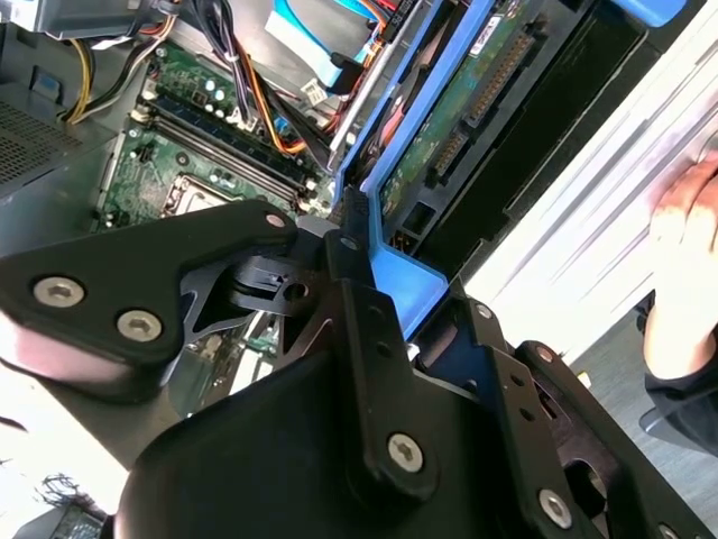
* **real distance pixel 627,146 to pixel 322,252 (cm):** 38
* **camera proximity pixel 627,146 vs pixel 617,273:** pixel 627,146
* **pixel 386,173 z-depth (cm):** 15
